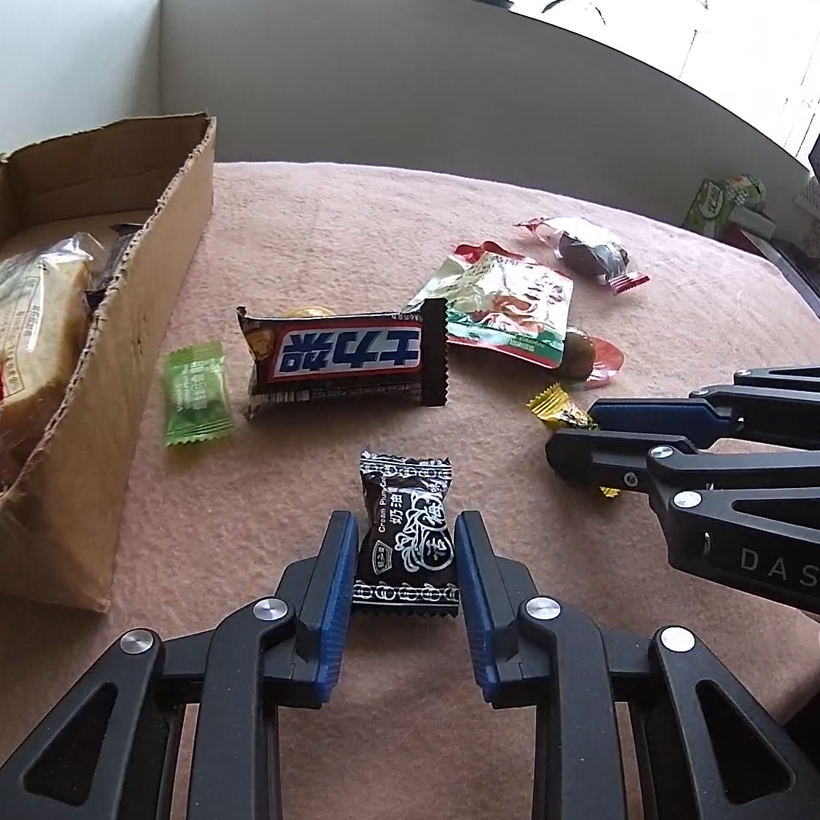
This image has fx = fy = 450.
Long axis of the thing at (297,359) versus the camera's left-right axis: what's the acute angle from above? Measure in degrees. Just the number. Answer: 18
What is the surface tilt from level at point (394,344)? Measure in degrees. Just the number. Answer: 39
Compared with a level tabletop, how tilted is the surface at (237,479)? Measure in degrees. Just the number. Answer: 0
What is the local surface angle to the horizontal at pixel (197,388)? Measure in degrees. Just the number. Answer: 3
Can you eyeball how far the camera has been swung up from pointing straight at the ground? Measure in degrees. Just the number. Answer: 41
